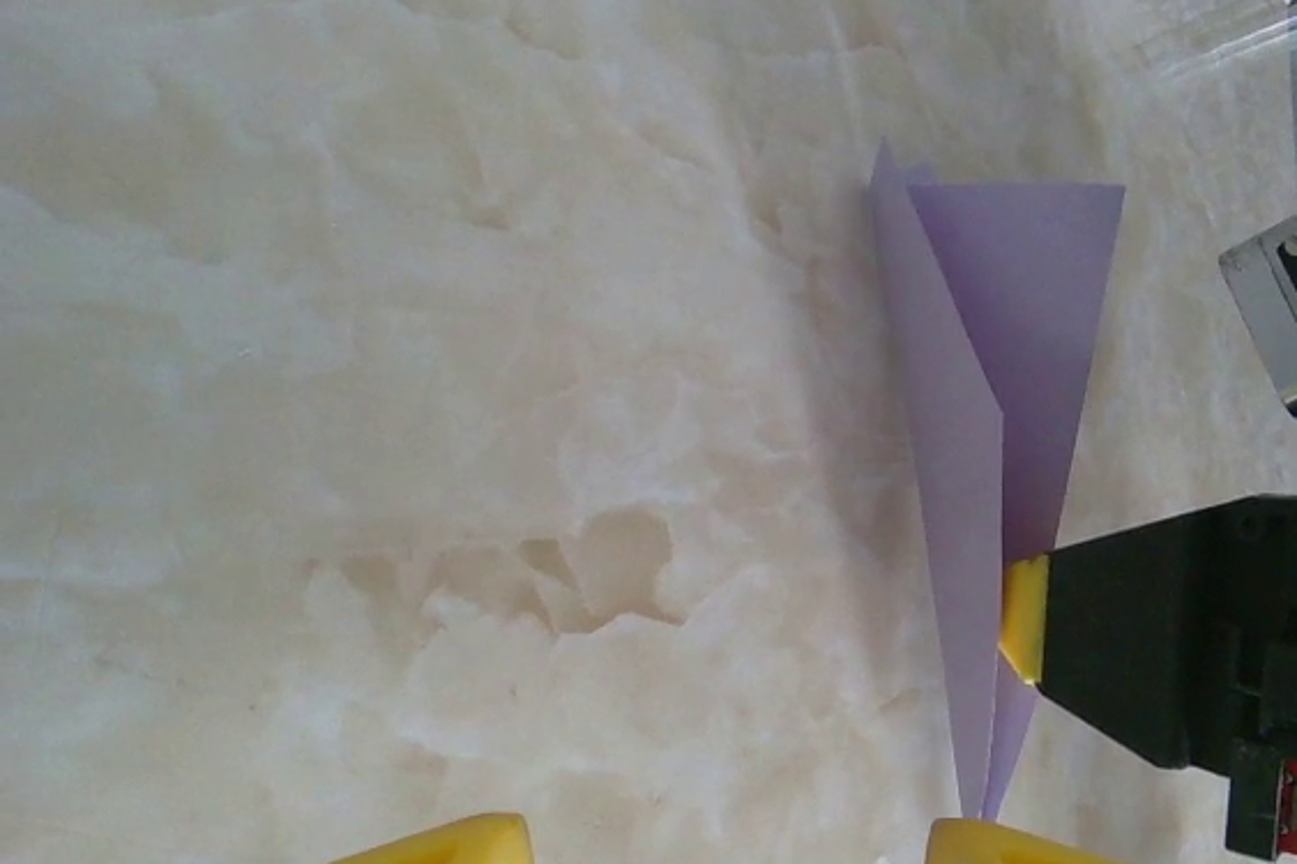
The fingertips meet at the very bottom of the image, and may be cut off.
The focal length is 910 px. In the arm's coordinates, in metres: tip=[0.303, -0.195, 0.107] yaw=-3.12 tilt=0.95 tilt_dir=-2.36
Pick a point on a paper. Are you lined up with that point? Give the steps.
Paper: pixel (996, 270)
Spot straight below the gripper: (351, 775)
Gap right in the image ≈ 0.162 m
Gap up in the image ≈ 0.133 m
Image right, in the arm's axes = (cos(yaw), sin(yaw)) = (cos(-3.12), sin(-3.12)) = (-1.000, -0.022)
Image up, in the arm's axes = (-sin(yaw), cos(yaw)) = (0.022, -1.000)
Move = gap right · image right + gap up · image up = 0.162 · (-1.000, -0.022) + 0.133 · (0.022, -1.000) = (-0.159, -0.137) m
New position = tip + move = (0.303, -0.195) + (-0.159, -0.137) = (0.144, -0.332) m
Distance to move = √((-0.159)² + (-0.137)²) = 0.210 m
Lined up (within 0.02 m)? 0.210 ≥ 0.02, so no
